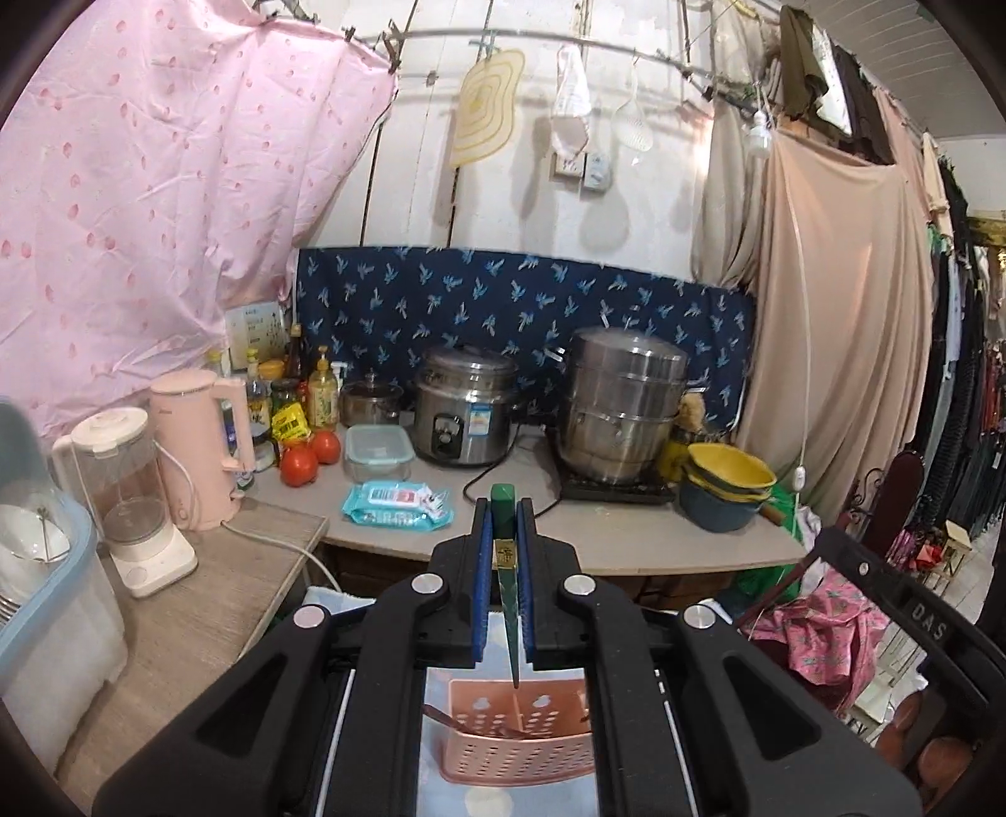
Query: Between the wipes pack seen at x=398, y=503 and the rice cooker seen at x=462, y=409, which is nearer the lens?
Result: wipes pack
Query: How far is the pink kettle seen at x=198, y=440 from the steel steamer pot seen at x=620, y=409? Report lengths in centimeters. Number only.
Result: 77.8
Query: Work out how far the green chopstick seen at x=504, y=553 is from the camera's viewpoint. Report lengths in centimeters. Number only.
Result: 11.3
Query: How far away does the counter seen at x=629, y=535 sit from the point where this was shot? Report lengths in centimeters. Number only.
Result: 73.0
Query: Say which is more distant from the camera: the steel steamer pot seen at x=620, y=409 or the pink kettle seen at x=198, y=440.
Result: steel steamer pot
